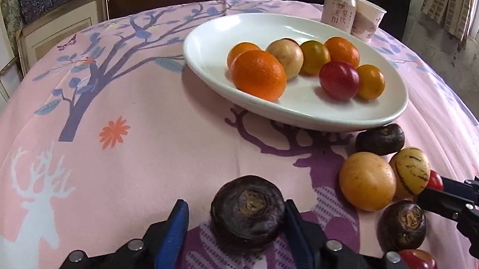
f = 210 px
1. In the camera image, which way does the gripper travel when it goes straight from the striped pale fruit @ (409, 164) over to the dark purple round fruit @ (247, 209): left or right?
left
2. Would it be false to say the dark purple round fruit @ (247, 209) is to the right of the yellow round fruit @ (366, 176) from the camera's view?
yes
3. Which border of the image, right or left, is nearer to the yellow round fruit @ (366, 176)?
right
